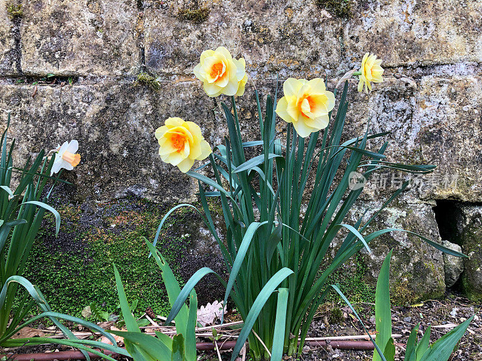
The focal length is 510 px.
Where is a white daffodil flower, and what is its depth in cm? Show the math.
Pixel: (66, 156)
Endpoints: (51, 175), (76, 141)
Span in pixels = sqrt((76 - 51)**2 + (175 - 141)**2) = 42 px
Actual span ~ 6.2 cm
Depth = focal length * actual span / span in pixels = 510 * 6.2 / 42 = 75.3 cm
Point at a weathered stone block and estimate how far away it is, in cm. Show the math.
Pixel: (407, 250)
Endpoints: (394, 202), (419, 298)
Span in pixels = sqrt((419 - 394)**2 + (298 - 202)**2) = 99 px
Actual span ~ 16.6 cm
Depth = focal length * actual span / span in pixels = 510 * 16.6 / 99 = 85.5 cm
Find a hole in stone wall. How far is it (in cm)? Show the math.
Pixel: (447, 219)
Endpoints: (443, 199), (452, 242)
Span in pixels = sqrt((452 - 443)**2 + (242 - 199)**2) = 44 px
Actual span ~ 7.9 cm
Depth = focal length * actual span / span in pixels = 510 * 7.9 / 44 = 91.6 cm
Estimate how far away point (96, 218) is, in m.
0.831
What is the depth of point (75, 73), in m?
0.831
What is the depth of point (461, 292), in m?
0.876
